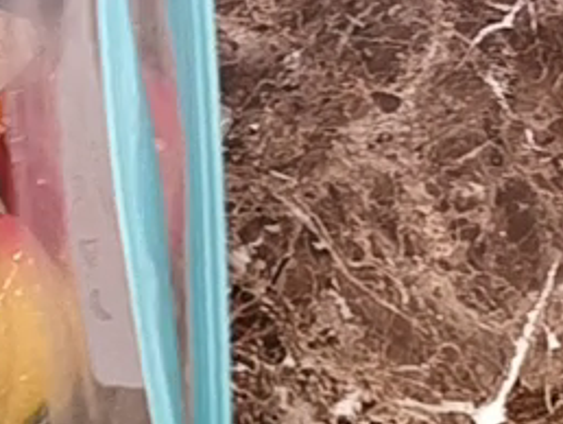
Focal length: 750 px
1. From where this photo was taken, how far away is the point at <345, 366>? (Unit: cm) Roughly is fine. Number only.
31
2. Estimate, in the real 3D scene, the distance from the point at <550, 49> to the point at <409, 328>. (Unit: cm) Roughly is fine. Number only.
24
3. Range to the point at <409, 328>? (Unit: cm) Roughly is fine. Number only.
33
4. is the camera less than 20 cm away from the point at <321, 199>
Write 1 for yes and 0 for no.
0
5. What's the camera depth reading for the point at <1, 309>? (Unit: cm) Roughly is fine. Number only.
22
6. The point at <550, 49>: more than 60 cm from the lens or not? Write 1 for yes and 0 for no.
0
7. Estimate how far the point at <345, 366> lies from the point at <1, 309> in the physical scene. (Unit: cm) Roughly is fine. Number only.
15
